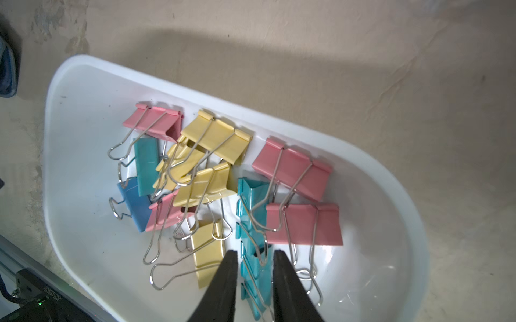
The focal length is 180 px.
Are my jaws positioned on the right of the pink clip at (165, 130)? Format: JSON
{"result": true}

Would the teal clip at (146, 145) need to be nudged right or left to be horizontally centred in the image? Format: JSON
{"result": "right"}

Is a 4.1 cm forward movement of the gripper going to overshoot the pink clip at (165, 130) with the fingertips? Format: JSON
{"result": false}

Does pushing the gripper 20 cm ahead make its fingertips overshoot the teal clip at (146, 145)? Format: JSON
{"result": true}

